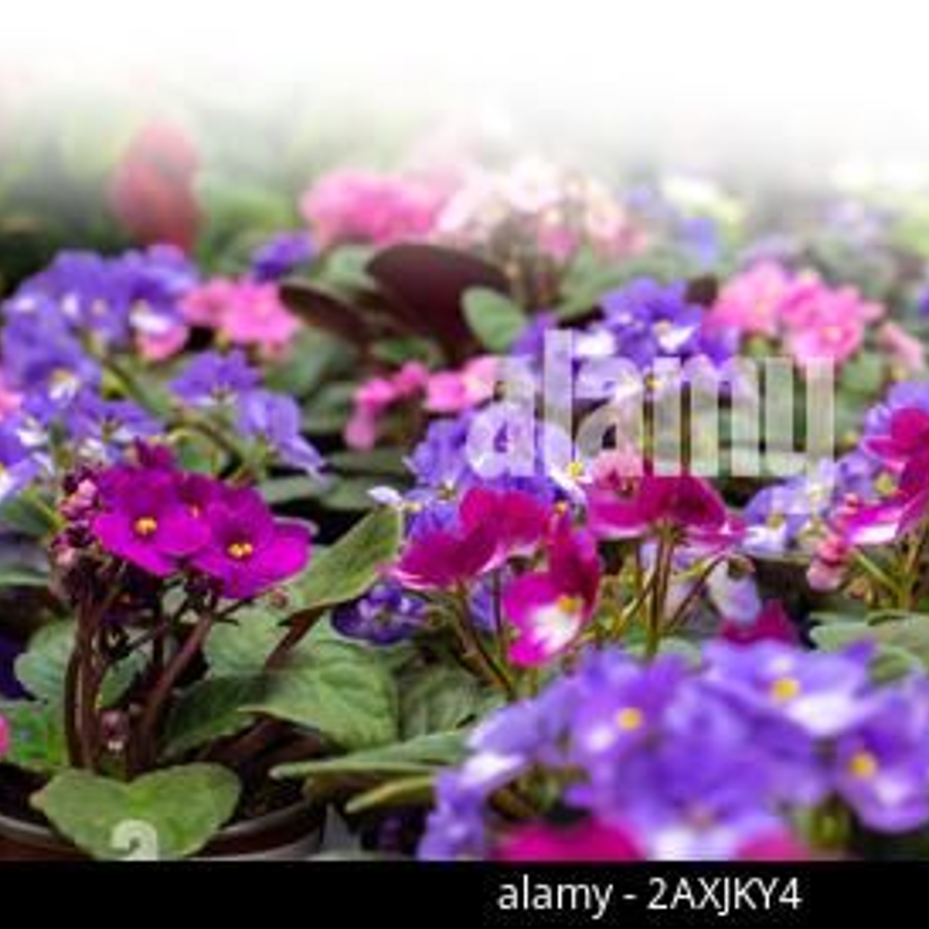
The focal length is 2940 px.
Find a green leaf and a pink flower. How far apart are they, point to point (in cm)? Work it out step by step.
Green leaf: at (141, 811), depth ≈ 86.3 cm
Pink flower: at (474, 539), depth ≈ 83.1 cm
Offset across the image ≈ 12.8 cm
Depth offset = 86.3 − 83.1 = 3.2 cm
Straight-line distance = √(offset across the image² + depth offset²) = √(12.8² + 3.2²) = 13.2 cm
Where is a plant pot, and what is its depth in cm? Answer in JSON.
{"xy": [226, 845], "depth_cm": 89.4}
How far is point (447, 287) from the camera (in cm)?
128.2
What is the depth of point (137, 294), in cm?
129.4
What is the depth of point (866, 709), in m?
0.691
